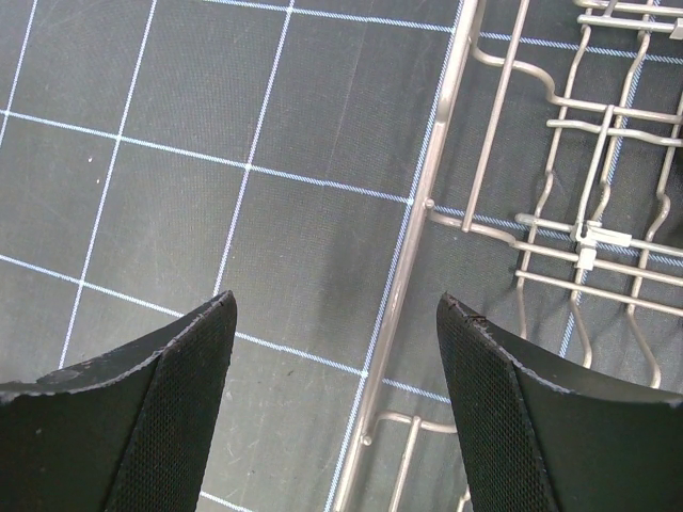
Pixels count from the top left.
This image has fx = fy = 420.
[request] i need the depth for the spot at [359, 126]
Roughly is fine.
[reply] around 26 cm
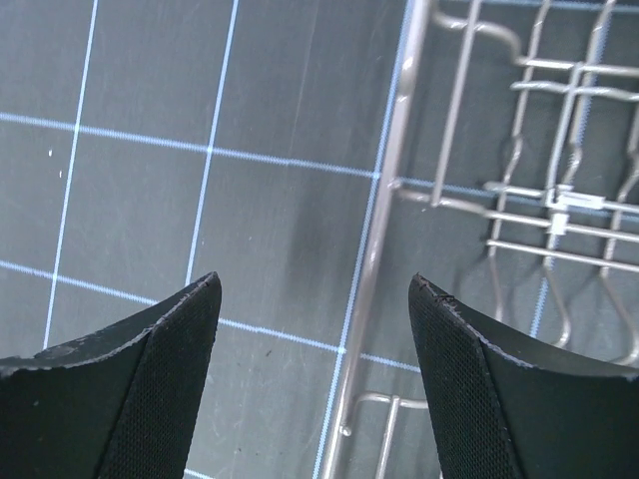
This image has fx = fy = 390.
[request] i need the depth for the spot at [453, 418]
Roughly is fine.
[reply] around 10 cm
